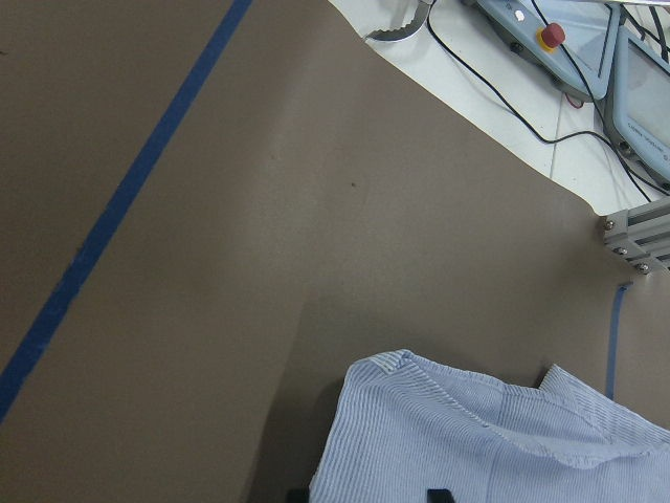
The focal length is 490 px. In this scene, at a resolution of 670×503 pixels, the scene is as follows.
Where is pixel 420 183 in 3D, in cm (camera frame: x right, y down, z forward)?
(6.3, -5.3, 36.3)

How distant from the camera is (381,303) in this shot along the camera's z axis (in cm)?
31.9

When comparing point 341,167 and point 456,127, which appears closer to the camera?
point 341,167

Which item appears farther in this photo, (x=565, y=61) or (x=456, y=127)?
(x=565, y=61)

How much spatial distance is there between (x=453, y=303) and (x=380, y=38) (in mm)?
312

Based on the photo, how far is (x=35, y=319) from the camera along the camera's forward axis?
0.224 m

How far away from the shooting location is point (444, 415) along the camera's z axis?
29.9cm

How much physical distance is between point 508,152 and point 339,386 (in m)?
0.259

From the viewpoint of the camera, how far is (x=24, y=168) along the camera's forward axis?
237mm

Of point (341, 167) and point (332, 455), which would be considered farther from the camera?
point (341, 167)

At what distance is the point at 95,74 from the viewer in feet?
0.872

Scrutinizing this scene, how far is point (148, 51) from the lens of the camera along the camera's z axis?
285 mm

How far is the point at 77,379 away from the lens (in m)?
0.225

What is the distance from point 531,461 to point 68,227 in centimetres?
32.9

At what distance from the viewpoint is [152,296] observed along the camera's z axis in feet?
0.823

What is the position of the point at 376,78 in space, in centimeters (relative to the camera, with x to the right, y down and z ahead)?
(3.1, -13.4, 36.9)

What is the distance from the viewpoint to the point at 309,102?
0.333 meters

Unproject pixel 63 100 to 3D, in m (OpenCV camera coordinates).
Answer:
(-0.142, -0.081, 0.254)

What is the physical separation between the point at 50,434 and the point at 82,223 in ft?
0.326

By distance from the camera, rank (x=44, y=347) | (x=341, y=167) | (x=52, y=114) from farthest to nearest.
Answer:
(x=341, y=167), (x=52, y=114), (x=44, y=347)

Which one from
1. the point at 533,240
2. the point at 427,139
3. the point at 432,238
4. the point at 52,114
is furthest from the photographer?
the point at 533,240

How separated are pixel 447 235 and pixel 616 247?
0.191m

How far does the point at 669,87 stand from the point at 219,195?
81.0 cm
